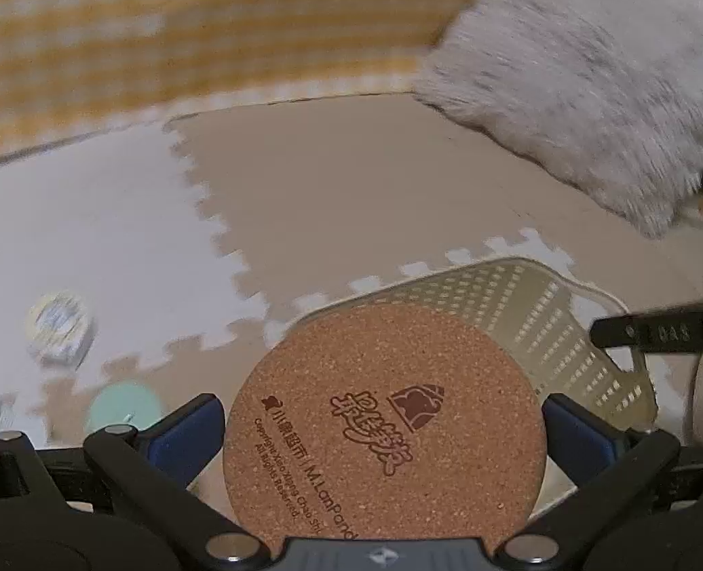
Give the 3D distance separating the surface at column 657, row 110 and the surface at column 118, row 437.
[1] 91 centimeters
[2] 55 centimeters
[2] 55 centimeters
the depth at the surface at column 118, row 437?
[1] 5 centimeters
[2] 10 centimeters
[2] 10 centimeters
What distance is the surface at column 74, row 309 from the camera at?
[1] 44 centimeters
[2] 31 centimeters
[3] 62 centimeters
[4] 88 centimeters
[2] 31 centimeters
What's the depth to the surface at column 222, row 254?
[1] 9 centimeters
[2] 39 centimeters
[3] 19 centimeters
[2] 39 centimeters
